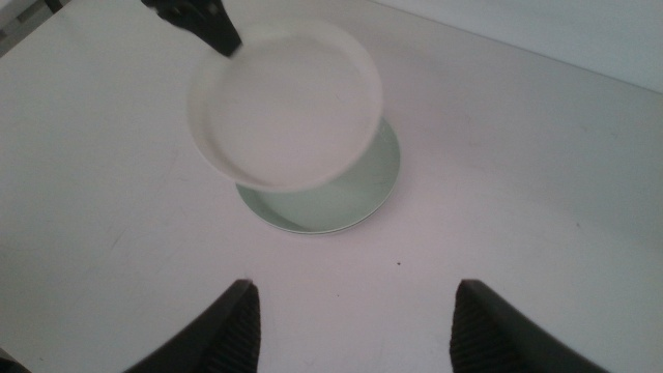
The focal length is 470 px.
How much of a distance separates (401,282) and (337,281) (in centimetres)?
6.3

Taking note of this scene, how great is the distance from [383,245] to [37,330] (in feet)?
1.154

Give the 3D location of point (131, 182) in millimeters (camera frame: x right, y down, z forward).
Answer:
(-232, -3, 544)

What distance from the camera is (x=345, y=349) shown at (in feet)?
1.400

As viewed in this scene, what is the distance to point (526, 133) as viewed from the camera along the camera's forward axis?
0.534 metres

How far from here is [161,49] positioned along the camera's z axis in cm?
64.3

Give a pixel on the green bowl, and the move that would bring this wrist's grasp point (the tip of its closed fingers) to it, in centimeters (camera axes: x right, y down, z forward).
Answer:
[356, 197], offset (2.0, -1.9, 38.6)

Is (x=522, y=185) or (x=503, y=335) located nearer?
(x=503, y=335)

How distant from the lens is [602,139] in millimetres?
524

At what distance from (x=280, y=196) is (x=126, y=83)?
0.917ft

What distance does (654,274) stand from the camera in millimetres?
444

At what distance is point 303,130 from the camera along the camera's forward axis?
440 millimetres

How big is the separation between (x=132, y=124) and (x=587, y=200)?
0.531 m

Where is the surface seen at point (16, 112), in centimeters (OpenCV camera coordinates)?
(-41.3, -9.5, 61.5)

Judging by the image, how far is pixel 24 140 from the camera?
1.936ft

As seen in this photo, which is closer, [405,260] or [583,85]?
[405,260]

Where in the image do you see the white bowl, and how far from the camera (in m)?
[290, 114], 0.449 m

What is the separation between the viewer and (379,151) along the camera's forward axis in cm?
53.0

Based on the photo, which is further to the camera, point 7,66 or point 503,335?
point 7,66
